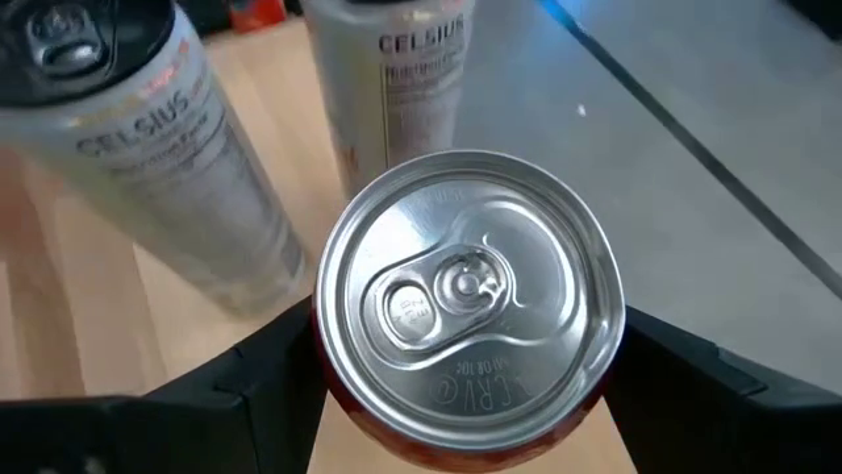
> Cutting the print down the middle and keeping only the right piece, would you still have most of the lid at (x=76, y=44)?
no
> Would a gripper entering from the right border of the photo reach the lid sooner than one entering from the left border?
no
